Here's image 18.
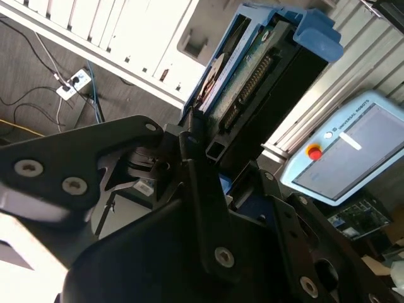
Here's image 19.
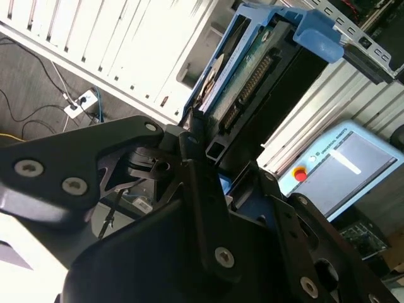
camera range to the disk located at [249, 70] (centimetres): 12.3
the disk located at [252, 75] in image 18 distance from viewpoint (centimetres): 11.5
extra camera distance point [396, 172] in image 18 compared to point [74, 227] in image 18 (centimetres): 170.1
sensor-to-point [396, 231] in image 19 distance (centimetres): 198.6
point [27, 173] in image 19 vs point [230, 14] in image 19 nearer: point [27, 173] in image 19
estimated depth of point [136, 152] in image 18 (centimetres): 10.5
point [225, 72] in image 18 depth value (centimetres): 16.0
